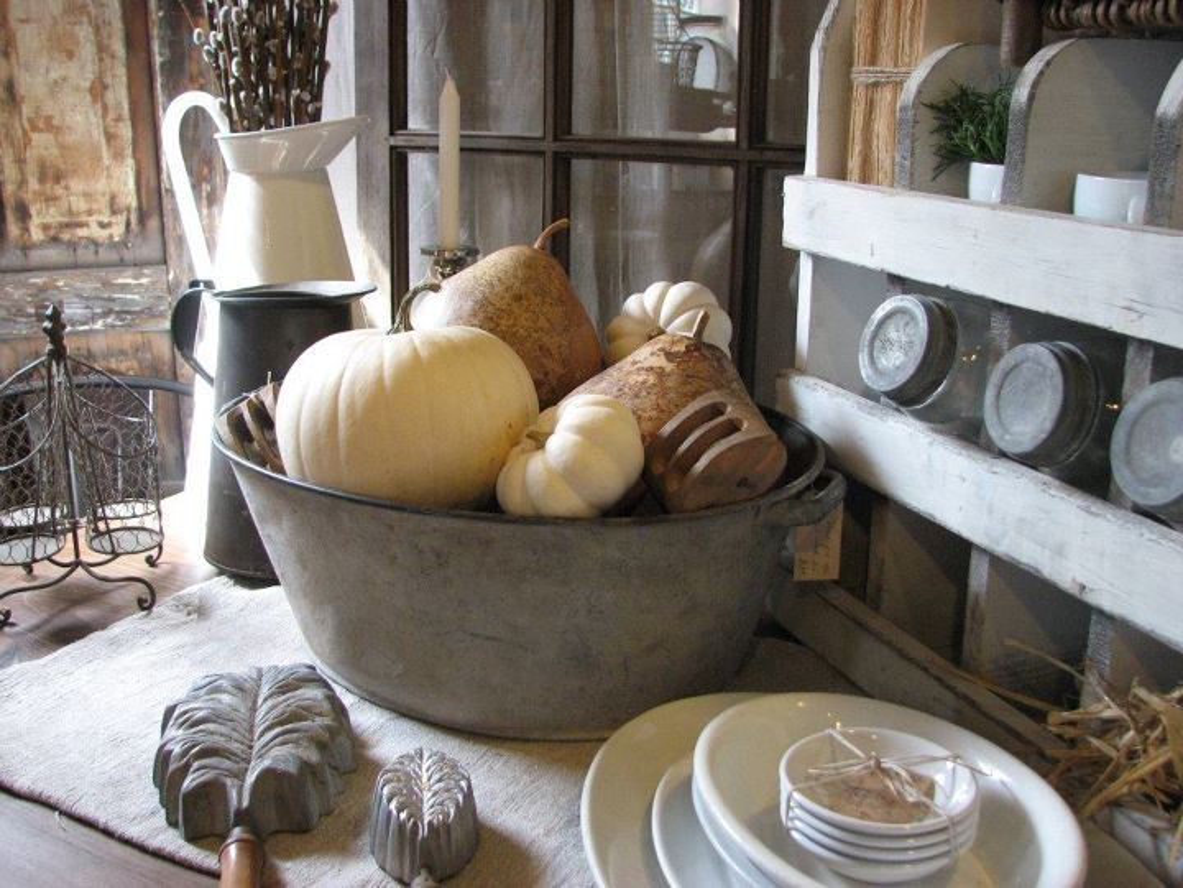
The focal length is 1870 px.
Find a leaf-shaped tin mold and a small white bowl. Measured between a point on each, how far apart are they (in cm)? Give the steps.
Leaf-shaped tin mold: at (253, 752), depth ≈ 119.4 cm
Small white bowl: at (884, 749), depth ≈ 111.6 cm
Gap across the image ≈ 39.1 cm
Depth gap = 119.4 - 111.6 = 7.8 cm
Distance = √(gap across the image² + depth gap²) = √(39.1² + 7.8²) = 39.9 cm
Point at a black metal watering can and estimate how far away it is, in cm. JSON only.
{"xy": [250, 367], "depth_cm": 149.6}
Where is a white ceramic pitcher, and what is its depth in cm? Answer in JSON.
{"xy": [257, 229], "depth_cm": 161.7}
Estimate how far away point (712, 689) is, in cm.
127.9
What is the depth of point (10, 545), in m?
1.54
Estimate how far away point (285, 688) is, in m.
1.26
